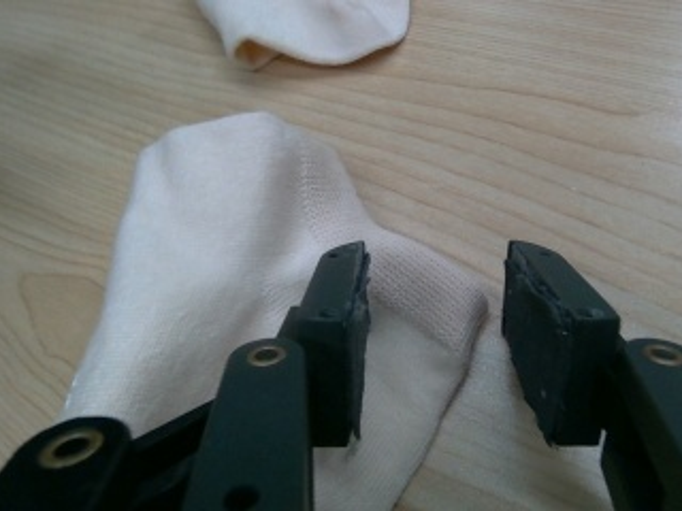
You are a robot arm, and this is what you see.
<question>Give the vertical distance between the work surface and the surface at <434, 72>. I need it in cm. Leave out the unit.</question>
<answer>0.0</answer>
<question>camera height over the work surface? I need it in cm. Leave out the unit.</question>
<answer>10.7</answer>
